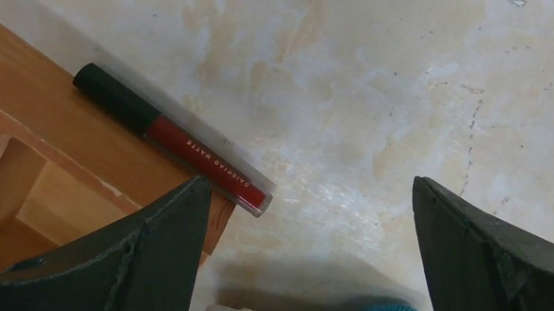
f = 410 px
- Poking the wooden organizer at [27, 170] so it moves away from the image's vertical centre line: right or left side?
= right
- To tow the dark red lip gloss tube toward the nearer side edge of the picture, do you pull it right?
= no
